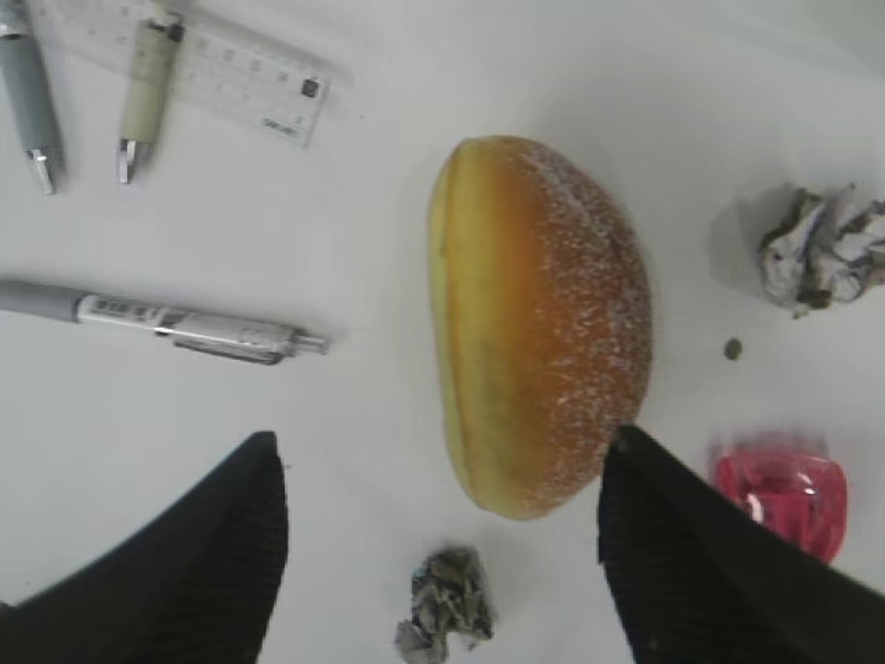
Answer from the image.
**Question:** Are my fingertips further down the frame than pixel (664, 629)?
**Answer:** No.

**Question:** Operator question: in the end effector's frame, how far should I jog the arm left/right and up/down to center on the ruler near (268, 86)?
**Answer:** 5.5 cm left, 4.5 cm up.

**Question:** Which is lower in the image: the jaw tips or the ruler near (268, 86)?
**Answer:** The jaw tips.

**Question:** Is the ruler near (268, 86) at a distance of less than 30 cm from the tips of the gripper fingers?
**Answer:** Yes.

